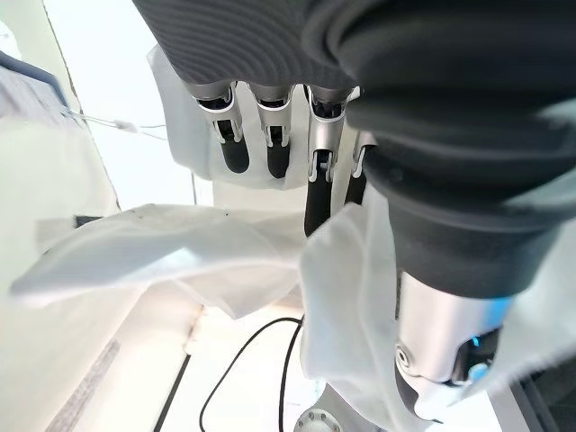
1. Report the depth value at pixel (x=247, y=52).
The depth is 0.072 m.
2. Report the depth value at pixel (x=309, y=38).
The depth is 0.059 m.
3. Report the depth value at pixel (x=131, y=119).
The depth is 0.683 m.
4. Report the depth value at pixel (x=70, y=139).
The depth is 0.530 m.
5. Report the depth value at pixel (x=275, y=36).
The depth is 0.063 m.
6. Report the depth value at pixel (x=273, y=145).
The depth is 0.164 m.
